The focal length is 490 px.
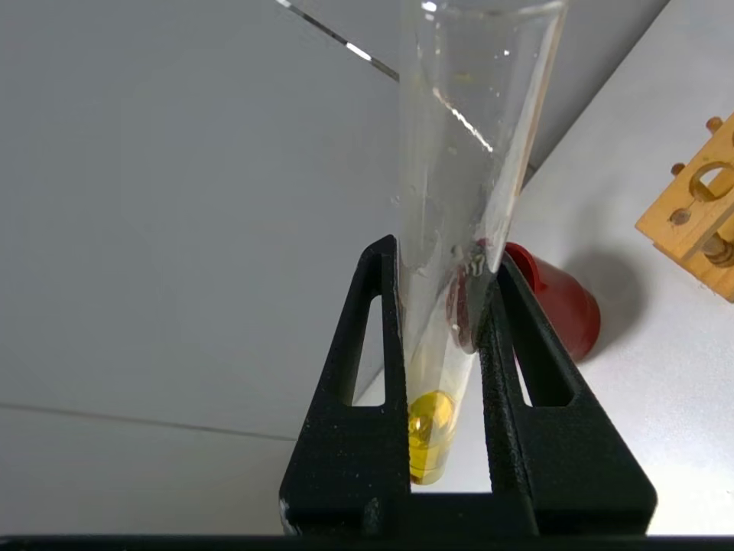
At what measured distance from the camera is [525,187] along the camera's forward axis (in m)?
0.48

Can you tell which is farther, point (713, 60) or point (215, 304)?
point (215, 304)

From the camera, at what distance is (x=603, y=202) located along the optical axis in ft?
1.32

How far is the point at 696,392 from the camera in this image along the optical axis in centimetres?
30.7

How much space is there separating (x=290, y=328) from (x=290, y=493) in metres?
0.45

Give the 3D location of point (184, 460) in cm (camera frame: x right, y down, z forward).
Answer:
(-20.8, 21.1, 57.4)

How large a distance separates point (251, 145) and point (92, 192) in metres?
0.12

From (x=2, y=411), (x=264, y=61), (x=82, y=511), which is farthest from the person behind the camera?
(x=82, y=511)

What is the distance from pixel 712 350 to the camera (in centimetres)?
30.6

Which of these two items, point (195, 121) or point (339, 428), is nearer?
point (339, 428)

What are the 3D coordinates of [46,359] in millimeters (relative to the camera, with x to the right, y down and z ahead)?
(-281, 73, 446)

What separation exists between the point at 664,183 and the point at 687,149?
0.03 meters

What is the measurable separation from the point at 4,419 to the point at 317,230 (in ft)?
1.11

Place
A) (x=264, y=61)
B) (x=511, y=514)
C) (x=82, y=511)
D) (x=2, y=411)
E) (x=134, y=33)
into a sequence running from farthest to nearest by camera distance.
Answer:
(x=82, y=511) > (x=2, y=411) > (x=264, y=61) > (x=134, y=33) > (x=511, y=514)

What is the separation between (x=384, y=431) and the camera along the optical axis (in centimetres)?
7.7

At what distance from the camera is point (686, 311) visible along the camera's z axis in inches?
12.83

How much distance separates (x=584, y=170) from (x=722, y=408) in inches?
8.79

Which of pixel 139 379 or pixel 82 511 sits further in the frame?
pixel 82 511

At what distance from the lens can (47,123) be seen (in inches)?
13.50

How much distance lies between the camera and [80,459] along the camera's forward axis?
1.720 ft

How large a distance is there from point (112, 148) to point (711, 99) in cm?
44.4

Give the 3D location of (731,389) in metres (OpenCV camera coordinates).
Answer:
(0.226, 0.070, 0.292)

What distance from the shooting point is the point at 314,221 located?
1.465 feet
